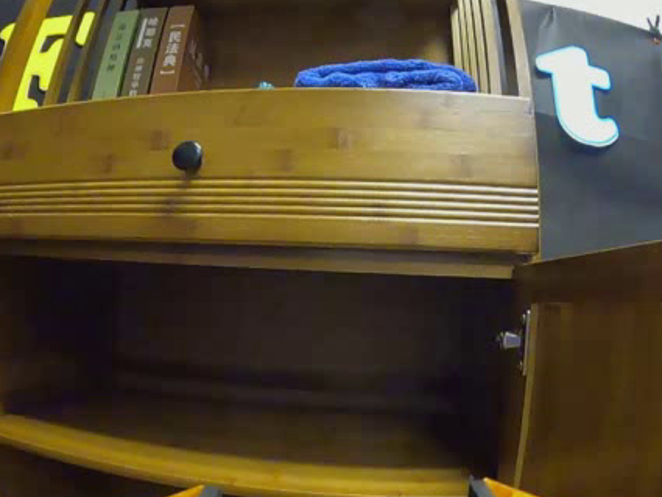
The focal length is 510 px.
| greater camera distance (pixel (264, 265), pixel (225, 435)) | pixel (225, 435) |
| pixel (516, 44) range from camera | 4.4 inches |
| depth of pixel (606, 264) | 2.8 inches |
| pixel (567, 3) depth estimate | 11.9 inches |
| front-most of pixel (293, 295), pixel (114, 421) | pixel (114, 421) |
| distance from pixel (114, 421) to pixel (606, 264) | 5.9 inches |
